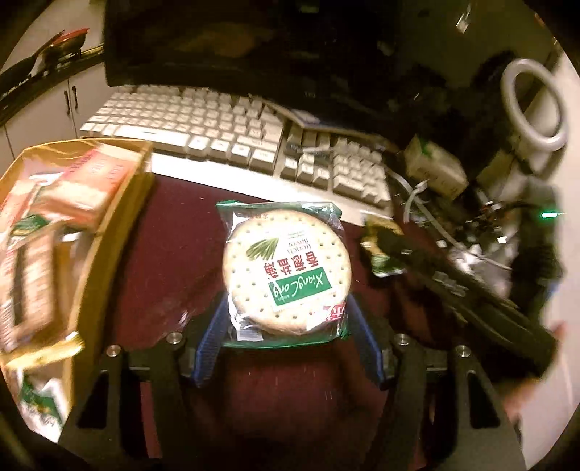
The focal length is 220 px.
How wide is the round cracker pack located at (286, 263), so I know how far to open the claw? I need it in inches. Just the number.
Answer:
2.7
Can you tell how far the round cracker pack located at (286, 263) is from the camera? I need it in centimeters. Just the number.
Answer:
11.4
